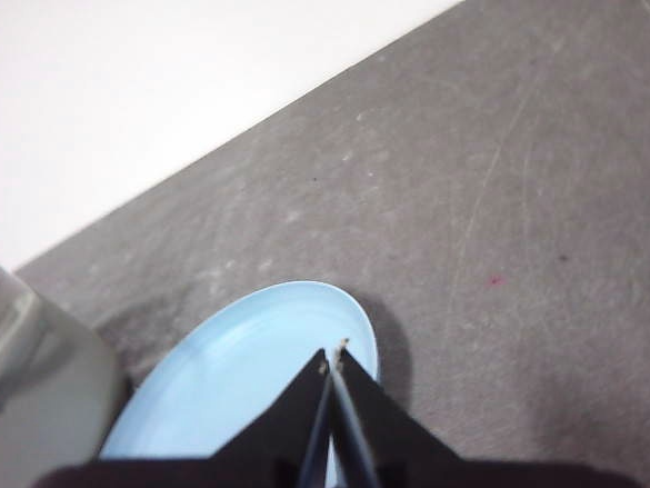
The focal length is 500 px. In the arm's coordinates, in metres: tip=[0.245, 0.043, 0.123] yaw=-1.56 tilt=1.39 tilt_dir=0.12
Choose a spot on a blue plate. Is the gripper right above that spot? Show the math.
Blue plate: pixel (226, 372)
Spot straight below the gripper: below the image
Error right in the image ≈ -0.142 m
Error up in the image ≈ 0.152 m
Image right, in the arm's axes = (cos(yaw), sin(yaw)) = (cos(-1.56), sin(-1.56)) = (0.011, -1.000)
Image up, in the arm's axes = (-sin(yaw), cos(yaw)) = (1.000, 0.011)
Move = error right × image right + error up × image up = -0.142 × (0.011, -1.000) + 0.152 × (1.000, 0.011) = (0.150, 0.144) m
New position = tip + move = (0.245, 0.043) + (0.150, 0.144) = (0.395, 0.187) m
Distance to move = √(0.150² + 0.144²) = 0.208 m
Lined up (within 0.02 m)? 0.208 ≥ 0.02, so no
